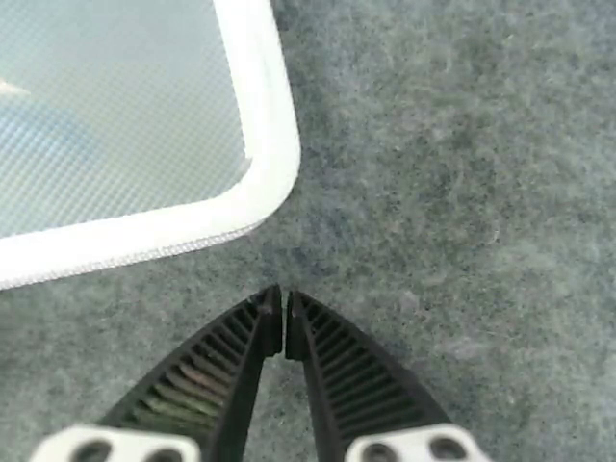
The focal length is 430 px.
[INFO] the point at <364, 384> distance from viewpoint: 9.3 cm
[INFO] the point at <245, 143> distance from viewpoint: 13.8 cm
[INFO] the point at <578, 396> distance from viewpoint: 14.0 cm
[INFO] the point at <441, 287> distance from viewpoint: 14.2 cm
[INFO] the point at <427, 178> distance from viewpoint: 14.6 cm
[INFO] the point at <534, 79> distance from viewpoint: 15.2 cm
